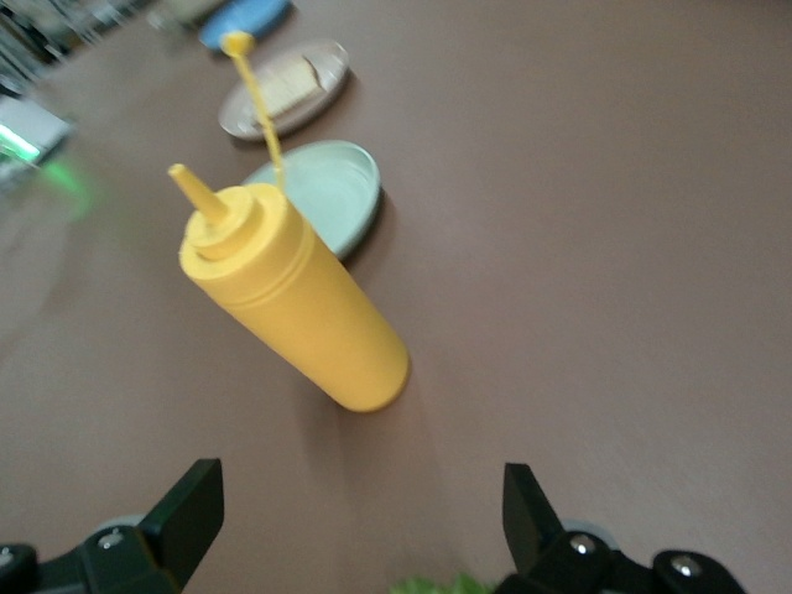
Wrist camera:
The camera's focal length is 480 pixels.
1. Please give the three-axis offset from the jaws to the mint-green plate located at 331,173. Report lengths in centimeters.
About 5.8 centimetres left, 15.2 centimetres up and 36.7 centimetres forward.
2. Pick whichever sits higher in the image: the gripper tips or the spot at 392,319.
The spot at 392,319 is higher in the image.
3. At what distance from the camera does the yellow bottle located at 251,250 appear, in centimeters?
Roughly 21.3 centimetres from the viewpoint.
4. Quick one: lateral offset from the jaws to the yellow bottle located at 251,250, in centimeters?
5.4 centimetres left, approximately.
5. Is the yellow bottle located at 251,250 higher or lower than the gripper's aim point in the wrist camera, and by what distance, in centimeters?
Around 7.5 centimetres up, I think.
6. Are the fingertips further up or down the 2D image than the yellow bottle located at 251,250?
The fingertips are further down in the 2D image.
